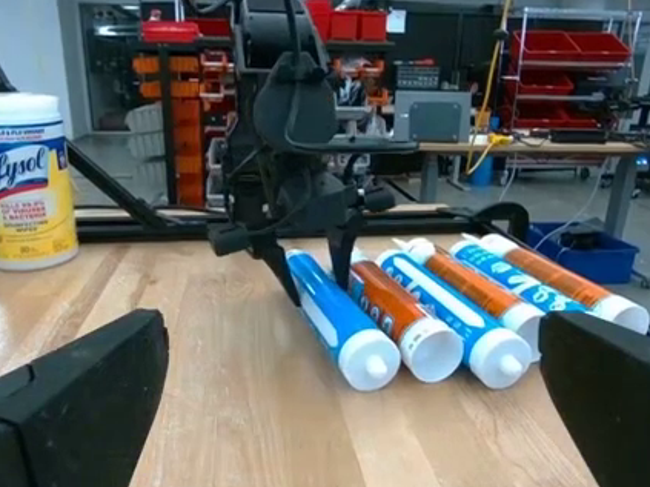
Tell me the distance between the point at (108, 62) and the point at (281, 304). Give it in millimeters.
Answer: About 5278 mm.
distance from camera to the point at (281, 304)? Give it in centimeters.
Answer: Approximately 54.1 cm.
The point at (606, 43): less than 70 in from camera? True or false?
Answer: False
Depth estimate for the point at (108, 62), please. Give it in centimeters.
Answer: Roughly 495.7 cm from the viewpoint.
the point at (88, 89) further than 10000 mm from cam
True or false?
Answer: False
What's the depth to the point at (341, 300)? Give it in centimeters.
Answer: About 45.9 cm from the camera.
